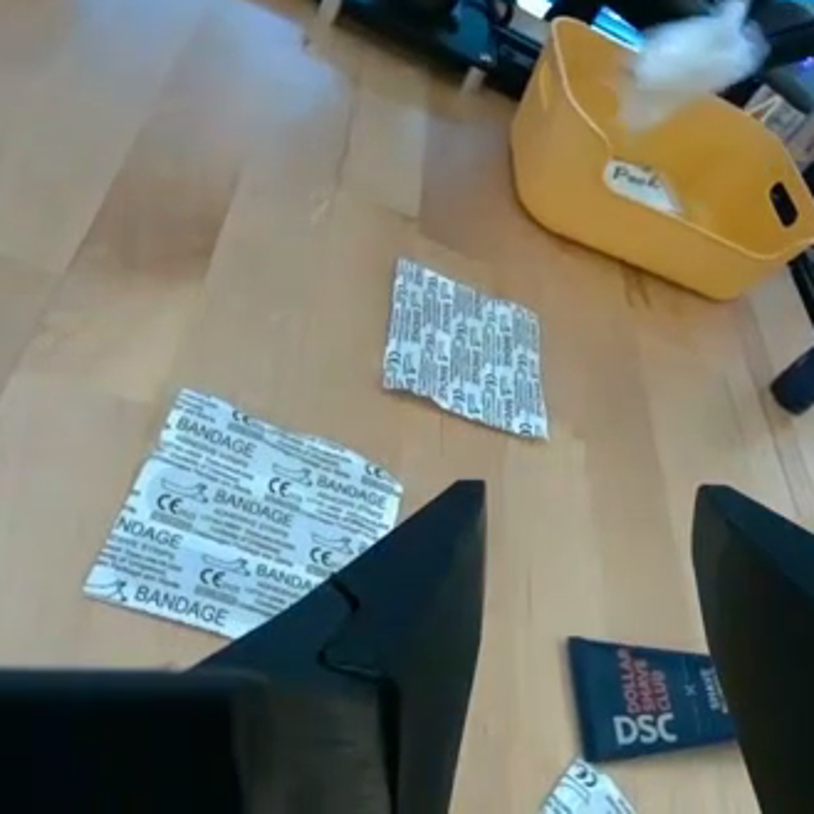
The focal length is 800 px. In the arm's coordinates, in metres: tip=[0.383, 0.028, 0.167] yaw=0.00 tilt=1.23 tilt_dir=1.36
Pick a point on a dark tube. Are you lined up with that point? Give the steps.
Dark tube: at (651, 696)
Spot straight below the gripper: below the image
Gap right in the image ≈ 0.138 m
Gap up in the image ≈ 0.073 m
Image right, in the arm's axes = (cos(yaw), sin(yaw)) = (cos(0.00), sin(0.00)) = (1.000, 0.000)
Image up, in the arm's axes = (-sin(yaw), cos(yaw)) = (0.000, 1.000)
Move = gap right × image right + gap up × image up = 0.138 × (1.000, 0.000) + 0.073 × (0.000, 1.000) = (0.138, 0.073) m
Target = tip + move = (0.383, 0.028) + (0.138, 0.073) = (0.521, 0.101) m
Distance to move = √(0.138² + 0.073²) = 0.156 m
Lined up (within 0.02 m)? 0.156 ≥ 0.02, so no
